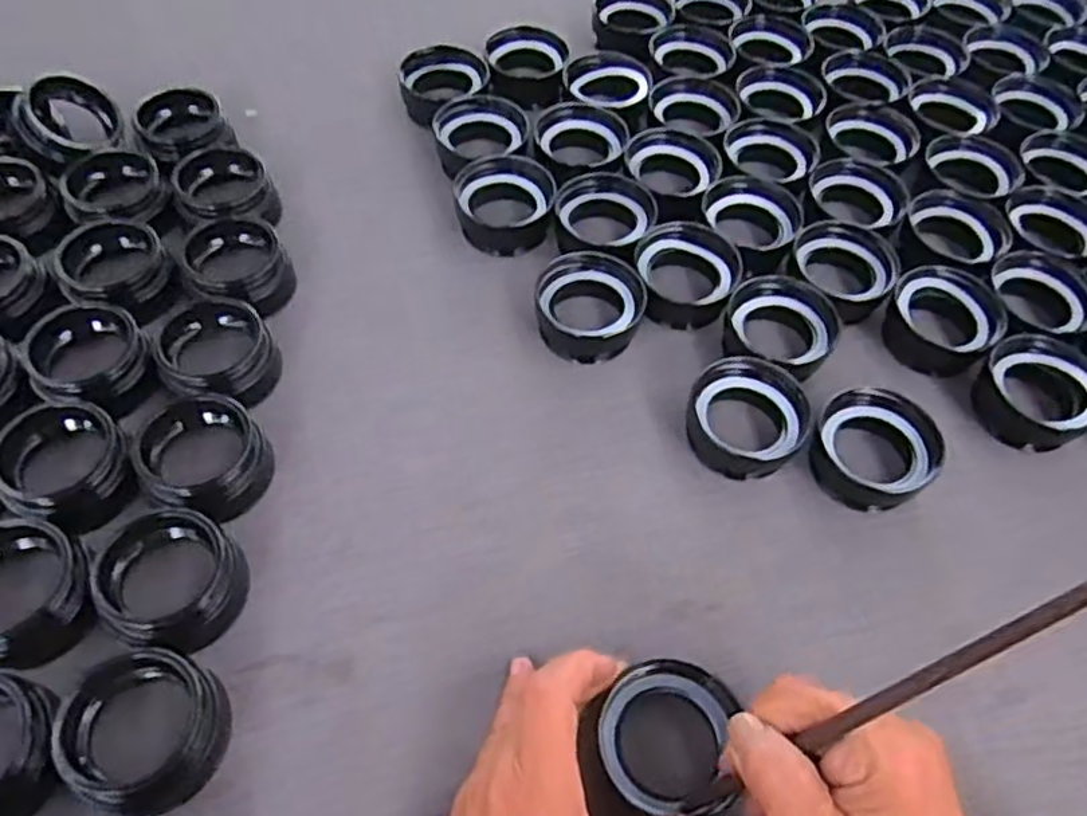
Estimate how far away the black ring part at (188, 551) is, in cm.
38.2
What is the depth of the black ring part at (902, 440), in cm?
46.3
